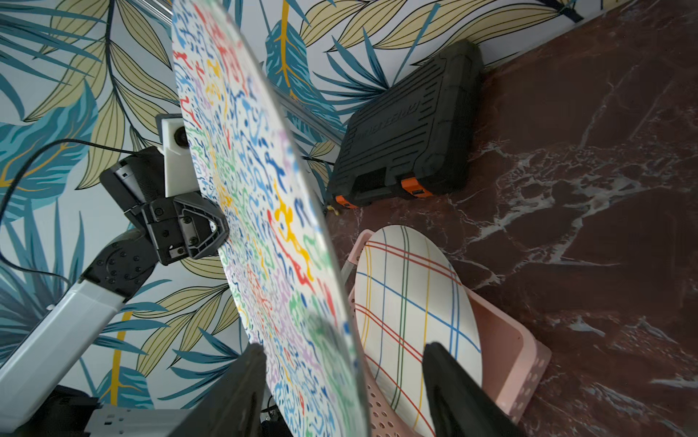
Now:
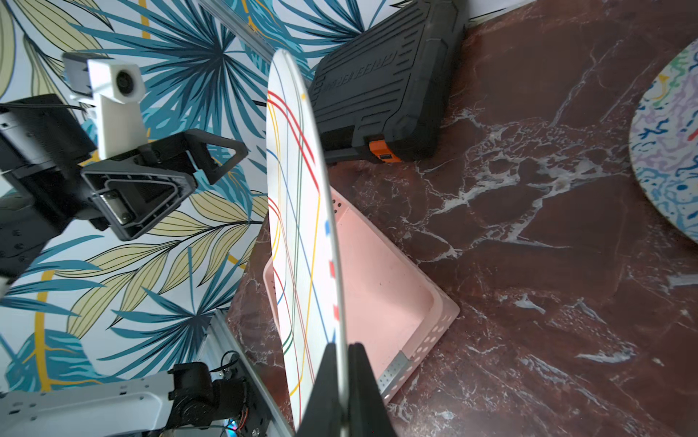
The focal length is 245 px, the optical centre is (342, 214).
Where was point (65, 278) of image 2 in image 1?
[140, 318]
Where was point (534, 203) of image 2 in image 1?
[573, 222]
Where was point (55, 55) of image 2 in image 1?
[149, 137]
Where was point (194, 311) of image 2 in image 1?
[241, 353]
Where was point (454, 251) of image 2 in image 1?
[496, 277]
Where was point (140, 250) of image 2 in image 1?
[199, 292]
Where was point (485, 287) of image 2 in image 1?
[534, 312]
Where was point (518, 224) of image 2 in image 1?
[560, 244]
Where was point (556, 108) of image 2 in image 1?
[581, 132]
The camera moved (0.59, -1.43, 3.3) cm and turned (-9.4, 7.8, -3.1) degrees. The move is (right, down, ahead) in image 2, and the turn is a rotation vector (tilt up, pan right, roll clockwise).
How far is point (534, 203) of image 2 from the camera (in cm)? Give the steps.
Match in image 1: (573, 222)
Lens distortion: small
Corrected for the turn = (573, 222) rotated by (9.4, -7.8, 3.1) degrees = (518, 193)
Shift in x = 518 - 534 = -16 px
Pixels from centre = 518 - 342 = 176 px
Depth = (focal length * move right - pixels from centre * move ahead) / shift = (245 * 0.59 - 176 * 3.3) / (-16) = (144.55 - 580.8) / (-16) = -436.25 / (-16) = 27.3 cm
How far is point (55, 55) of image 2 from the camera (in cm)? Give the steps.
Match in image 1: (149, 137)
Lens distortion: small, but non-square pixels can throw off triangulation
Depth: about 48.8 cm
